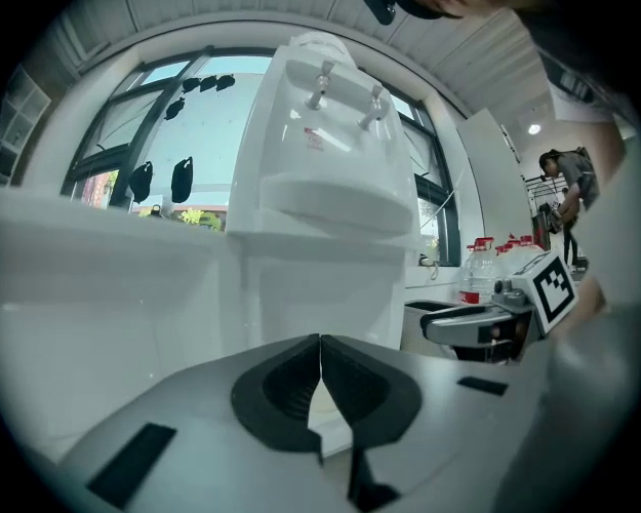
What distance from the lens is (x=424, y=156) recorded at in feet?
3.985

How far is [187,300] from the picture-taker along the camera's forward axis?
4.48 inches

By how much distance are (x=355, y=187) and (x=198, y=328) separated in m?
0.213

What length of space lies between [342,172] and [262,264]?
175 mm

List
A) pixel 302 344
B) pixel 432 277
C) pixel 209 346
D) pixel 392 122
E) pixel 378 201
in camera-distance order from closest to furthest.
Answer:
pixel 302 344 < pixel 209 346 < pixel 378 201 < pixel 392 122 < pixel 432 277

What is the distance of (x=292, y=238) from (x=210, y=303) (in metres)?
0.105

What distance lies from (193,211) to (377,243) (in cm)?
94.3

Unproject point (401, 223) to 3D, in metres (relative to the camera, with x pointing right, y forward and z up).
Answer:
(0.116, 0.205, 0.048)

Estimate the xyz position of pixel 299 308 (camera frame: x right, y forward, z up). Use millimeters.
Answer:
(-28, 203, -71)

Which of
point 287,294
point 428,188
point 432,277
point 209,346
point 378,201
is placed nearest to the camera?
point 209,346

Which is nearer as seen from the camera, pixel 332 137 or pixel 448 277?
pixel 332 137

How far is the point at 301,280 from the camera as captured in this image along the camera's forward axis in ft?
0.669

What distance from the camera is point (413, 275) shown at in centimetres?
61.8

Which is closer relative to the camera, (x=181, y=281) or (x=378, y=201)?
(x=181, y=281)

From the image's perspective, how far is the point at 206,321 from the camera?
122 millimetres

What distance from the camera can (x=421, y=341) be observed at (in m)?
0.445

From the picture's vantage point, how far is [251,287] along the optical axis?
0.173 meters

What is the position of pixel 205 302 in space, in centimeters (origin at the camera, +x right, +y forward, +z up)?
(-10.8, 12.2, -4.3)

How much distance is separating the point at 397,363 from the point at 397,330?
10.34 inches

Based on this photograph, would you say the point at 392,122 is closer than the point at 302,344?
No

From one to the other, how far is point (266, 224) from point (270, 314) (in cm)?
11.5

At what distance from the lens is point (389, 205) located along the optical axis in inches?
6.93

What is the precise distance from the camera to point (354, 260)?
23.3cm
